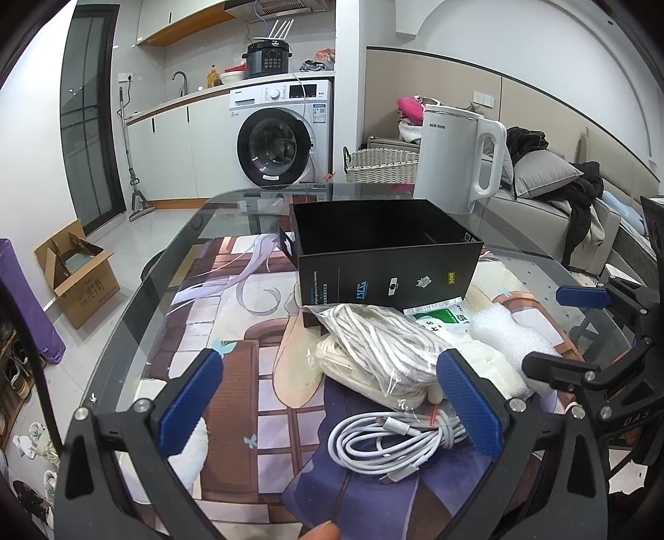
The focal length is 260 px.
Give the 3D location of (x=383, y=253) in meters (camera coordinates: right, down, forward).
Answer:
(0.040, -0.017, 0.189)

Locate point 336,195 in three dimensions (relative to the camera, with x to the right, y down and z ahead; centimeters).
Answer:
(1.4, -18.4, 56.1)

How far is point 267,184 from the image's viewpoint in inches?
53.78

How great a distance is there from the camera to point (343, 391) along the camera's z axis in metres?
0.173

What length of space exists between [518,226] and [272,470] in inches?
57.04

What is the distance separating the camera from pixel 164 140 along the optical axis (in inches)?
56.33

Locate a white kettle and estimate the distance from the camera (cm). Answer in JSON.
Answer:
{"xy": [457, 162], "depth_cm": 42.6}

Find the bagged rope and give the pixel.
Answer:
(374, 349)

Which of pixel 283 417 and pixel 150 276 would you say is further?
pixel 150 276

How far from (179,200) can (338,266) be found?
2.066m

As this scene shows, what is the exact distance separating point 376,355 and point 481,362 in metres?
0.073

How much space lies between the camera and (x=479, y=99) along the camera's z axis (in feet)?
4.216

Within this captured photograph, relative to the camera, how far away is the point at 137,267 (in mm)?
1126

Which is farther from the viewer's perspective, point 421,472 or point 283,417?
point 283,417

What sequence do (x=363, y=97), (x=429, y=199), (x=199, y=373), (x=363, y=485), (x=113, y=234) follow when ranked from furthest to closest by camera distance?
(x=113, y=234), (x=363, y=97), (x=429, y=199), (x=363, y=485), (x=199, y=373)

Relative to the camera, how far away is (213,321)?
0.226 m

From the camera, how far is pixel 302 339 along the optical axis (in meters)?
0.213

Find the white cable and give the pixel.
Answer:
(390, 440)

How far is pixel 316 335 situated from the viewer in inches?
8.54

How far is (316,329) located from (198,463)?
15.0cm
